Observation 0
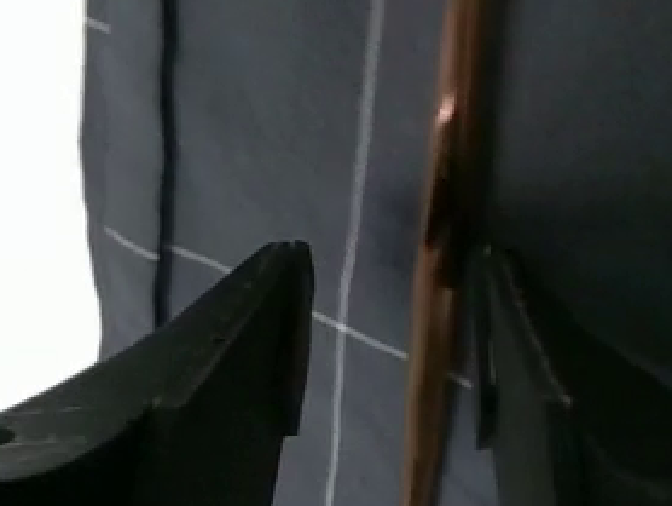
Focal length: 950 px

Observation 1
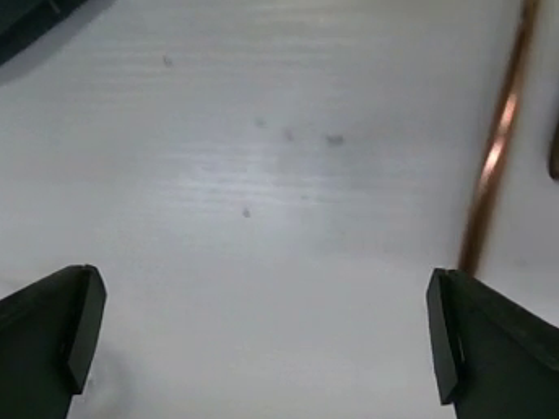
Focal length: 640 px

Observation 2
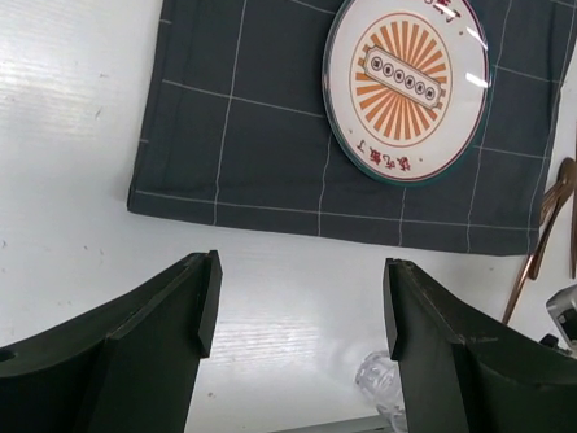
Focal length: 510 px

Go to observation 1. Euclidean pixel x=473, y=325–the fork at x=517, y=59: 9.6 cm
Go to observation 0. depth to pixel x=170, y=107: 17.9 cm
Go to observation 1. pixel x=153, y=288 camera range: 27.3 cm
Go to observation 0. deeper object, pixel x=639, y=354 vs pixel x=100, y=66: pixel x=100, y=66
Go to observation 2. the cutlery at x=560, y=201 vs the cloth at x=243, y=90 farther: the cutlery
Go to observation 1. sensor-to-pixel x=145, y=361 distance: 29.6 cm
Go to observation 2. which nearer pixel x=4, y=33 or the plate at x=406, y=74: pixel x=4, y=33
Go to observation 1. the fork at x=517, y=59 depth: 18.4 cm
